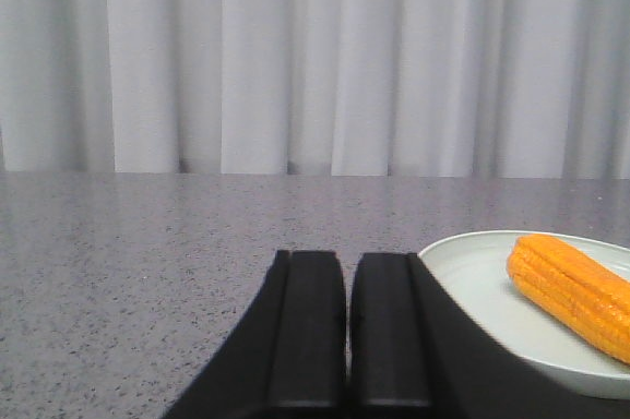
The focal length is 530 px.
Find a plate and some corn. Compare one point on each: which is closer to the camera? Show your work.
Plate: pixel (466, 263), depth ≈ 42.9 cm
Corn: pixel (605, 309), depth ≈ 31.6 cm
Depths: 31.6 < 42.9
Closer: corn
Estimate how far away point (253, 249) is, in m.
0.471
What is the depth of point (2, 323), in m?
0.341
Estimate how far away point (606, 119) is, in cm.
74.4
